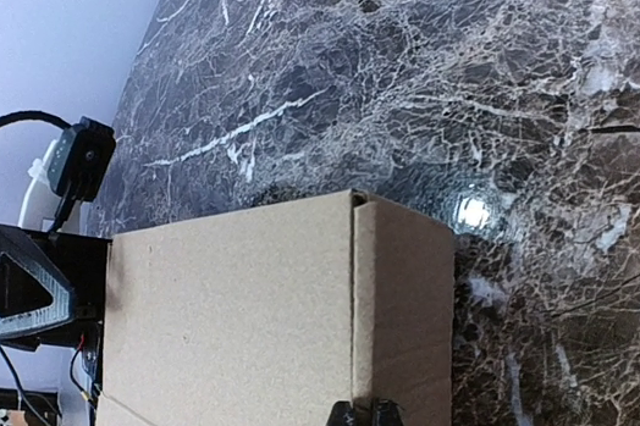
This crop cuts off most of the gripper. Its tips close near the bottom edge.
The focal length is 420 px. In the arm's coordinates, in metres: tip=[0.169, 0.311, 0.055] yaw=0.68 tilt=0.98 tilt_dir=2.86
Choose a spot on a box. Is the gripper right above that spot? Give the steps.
Box: at (254, 317)
Where the gripper would land: (426, 402)
Offset right in the image ≈ -0.036 m
Offset up in the image ≈ 0.025 m
Image right, in the arm's axes = (cos(yaw), sin(yaw)) = (cos(0.68), sin(0.68)) = (0.778, 0.629)
Image up, in the arm's axes = (-sin(yaw), cos(yaw)) = (-0.629, 0.778)
Move = offset right × image right + offset up × image up = -0.036 × (0.778, 0.629) + 0.025 × (-0.629, 0.778) = (-0.044, -0.003) m
Target = tip + move = (0.169, 0.311) + (-0.044, -0.003) = (0.125, 0.308) m
Length of the move = √((-0.044)² + (-0.003)²) = 0.044 m
Lined up (within 0.02 m)? 0.044 ≥ 0.02, so no
